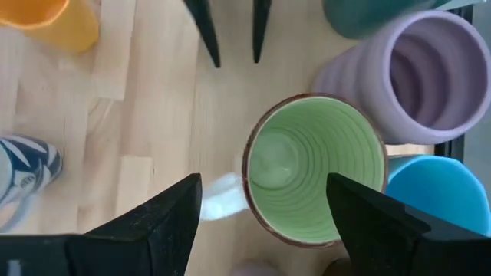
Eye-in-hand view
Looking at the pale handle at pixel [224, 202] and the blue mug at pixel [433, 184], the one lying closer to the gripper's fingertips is the pale handle.
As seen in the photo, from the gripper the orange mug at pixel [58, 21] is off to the left.
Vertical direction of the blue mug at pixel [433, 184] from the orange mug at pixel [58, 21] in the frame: down
